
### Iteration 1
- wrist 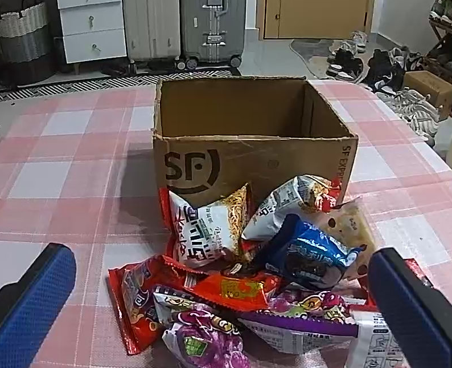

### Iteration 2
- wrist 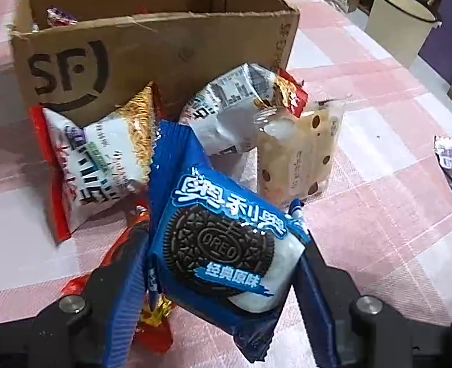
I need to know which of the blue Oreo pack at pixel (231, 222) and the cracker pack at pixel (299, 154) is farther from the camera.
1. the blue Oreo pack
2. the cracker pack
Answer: 2. the cracker pack
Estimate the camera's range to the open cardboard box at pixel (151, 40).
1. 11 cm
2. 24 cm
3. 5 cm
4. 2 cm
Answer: 2. 24 cm
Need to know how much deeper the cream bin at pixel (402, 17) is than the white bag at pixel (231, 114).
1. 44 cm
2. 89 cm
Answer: 2. 89 cm
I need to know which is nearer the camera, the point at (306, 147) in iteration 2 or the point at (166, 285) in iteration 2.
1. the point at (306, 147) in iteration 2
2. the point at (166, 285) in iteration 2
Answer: 2. the point at (166, 285) in iteration 2
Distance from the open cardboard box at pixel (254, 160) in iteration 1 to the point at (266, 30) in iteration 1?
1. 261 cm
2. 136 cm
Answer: 1. 261 cm
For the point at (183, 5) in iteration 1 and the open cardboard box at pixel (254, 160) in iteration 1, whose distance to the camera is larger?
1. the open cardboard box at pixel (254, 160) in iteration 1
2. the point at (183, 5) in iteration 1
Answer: 2. the point at (183, 5) in iteration 1
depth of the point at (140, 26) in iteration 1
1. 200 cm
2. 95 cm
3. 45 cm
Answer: 1. 200 cm
